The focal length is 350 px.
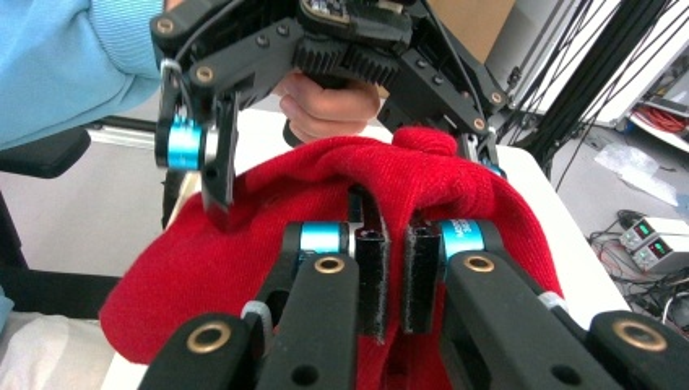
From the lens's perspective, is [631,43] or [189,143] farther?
[631,43]

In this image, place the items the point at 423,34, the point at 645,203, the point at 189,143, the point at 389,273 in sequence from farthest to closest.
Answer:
the point at 645,203, the point at 423,34, the point at 189,143, the point at 389,273

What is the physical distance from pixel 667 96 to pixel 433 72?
303.9 cm

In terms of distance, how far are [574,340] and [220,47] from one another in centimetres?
13.9

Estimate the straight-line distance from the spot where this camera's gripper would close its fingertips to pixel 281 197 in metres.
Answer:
0.031

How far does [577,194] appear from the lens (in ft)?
5.852

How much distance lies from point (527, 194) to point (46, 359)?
2.275 ft

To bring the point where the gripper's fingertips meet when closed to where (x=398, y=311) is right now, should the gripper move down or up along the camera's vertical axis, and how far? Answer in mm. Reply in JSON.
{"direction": "down", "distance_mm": 23}

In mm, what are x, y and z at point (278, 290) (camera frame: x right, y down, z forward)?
(-13, 19, 71)

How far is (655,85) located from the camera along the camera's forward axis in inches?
87.91

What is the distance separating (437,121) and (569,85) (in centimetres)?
134.5

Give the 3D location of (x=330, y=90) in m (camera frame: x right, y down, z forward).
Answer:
(-0.007, -0.053, 0.179)

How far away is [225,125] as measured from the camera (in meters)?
0.117

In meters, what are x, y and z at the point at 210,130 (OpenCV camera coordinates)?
(-0.044, -0.021, 0.116)

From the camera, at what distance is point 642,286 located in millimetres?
1402

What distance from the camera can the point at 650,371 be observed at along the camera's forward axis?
4.6 centimetres

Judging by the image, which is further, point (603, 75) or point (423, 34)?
point (603, 75)

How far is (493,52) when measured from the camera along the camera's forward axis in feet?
7.082

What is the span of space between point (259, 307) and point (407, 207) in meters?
0.041

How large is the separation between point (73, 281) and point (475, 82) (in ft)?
2.130

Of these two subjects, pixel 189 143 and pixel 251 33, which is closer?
pixel 189 143

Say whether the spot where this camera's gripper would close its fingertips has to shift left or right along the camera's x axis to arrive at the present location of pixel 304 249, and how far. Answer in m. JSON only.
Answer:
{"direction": "left", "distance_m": 0.018}

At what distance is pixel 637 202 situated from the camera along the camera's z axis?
6.006ft

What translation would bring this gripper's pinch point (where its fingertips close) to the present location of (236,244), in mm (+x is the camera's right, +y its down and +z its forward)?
(-45, 10, 7)

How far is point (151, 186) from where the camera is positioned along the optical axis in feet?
4.306

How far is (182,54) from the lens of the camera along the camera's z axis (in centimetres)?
12.2

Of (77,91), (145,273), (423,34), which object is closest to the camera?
(145,273)
